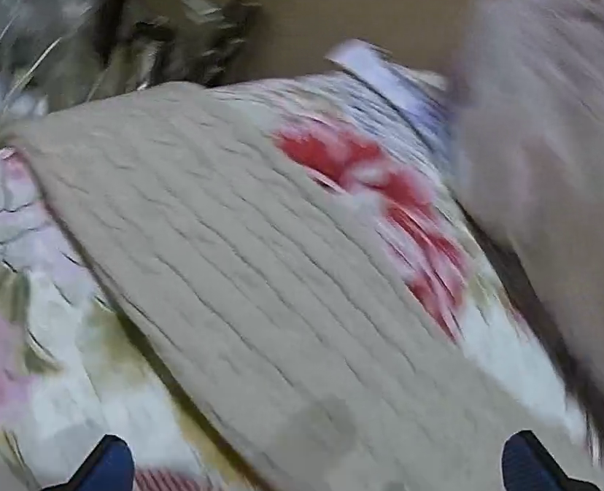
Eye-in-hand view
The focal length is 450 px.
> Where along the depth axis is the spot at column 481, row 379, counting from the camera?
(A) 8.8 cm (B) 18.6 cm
(B) 18.6 cm
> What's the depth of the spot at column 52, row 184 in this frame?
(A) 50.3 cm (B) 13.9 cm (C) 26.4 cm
(B) 13.9 cm
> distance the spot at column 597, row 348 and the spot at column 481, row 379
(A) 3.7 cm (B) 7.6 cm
(B) 7.6 cm
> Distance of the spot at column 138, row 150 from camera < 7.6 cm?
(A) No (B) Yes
(A) No
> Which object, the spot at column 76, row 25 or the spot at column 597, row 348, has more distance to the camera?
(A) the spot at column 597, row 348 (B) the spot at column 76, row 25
(B) the spot at column 76, row 25
